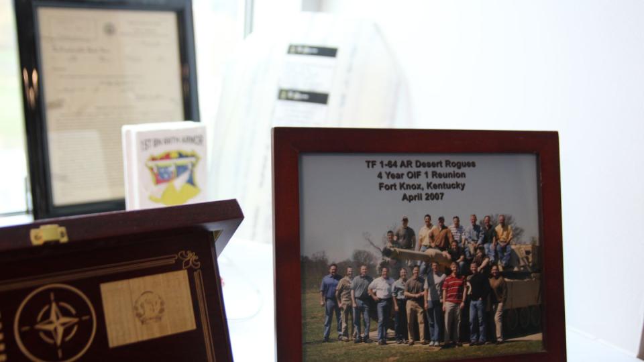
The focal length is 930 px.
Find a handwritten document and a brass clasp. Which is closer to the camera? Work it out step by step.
Handwritten document: at (103, 91), depth: about 127.4 cm
Brass clasp: at (48, 234), depth: about 74.4 cm
Depths: 74.4 < 127.4
Closer to the camera: brass clasp
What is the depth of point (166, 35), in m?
1.31
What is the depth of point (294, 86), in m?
1.30
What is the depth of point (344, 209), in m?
0.88
